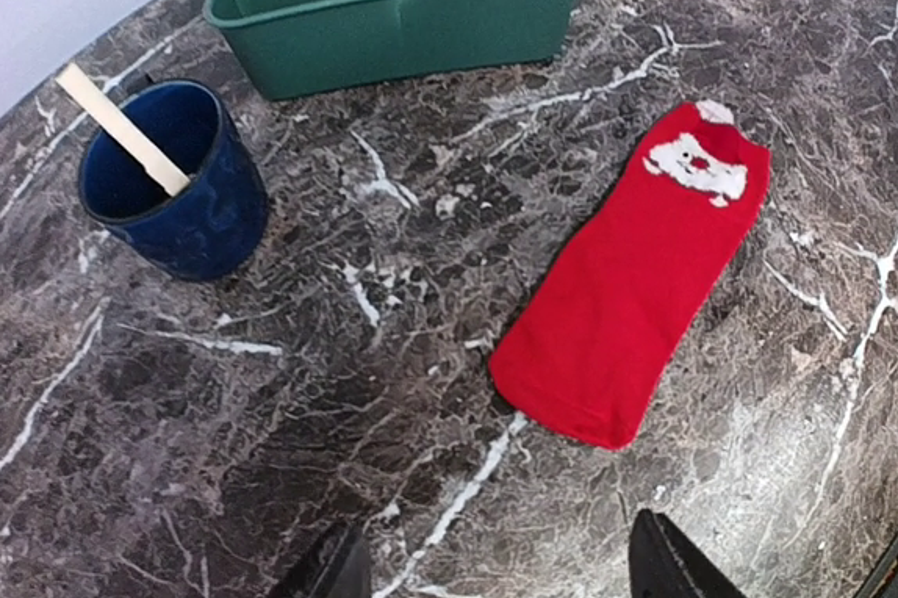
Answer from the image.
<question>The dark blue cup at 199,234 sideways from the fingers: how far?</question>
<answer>Left 0.145 m</answer>
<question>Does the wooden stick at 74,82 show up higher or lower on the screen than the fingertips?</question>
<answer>Higher</answer>
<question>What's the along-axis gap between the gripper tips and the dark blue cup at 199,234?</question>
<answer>About 0.164 m</answer>
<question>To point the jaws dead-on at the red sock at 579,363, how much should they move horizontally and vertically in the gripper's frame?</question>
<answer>Right 0.043 m / down 0.069 m</answer>
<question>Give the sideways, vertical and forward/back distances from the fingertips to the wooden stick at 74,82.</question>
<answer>Left 0.220 m / up 0.083 m / forward 0.172 m</answer>
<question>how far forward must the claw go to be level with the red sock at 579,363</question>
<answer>About 0.157 m</answer>
